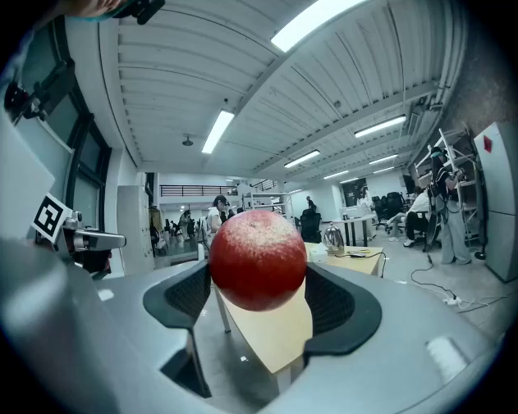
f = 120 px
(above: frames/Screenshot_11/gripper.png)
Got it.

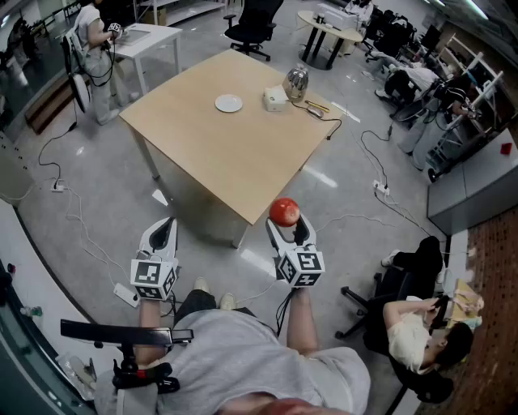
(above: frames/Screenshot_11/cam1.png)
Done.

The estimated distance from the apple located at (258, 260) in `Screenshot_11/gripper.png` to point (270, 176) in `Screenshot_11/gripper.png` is five hundred nineteen centimetres.
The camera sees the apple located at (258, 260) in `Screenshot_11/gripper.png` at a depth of five centimetres.
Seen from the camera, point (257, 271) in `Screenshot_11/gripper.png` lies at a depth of five centimetres.
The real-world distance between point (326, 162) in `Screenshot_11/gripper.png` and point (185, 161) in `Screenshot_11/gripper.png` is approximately four hundred seventy-eight centimetres.
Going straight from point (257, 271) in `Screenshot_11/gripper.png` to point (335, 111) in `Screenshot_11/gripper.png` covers three hundred one centimetres.
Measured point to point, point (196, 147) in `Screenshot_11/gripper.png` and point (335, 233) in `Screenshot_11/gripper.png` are three hundred nineteen centimetres apart.
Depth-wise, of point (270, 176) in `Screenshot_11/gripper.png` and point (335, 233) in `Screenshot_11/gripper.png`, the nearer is point (335, 233) in `Screenshot_11/gripper.png`.
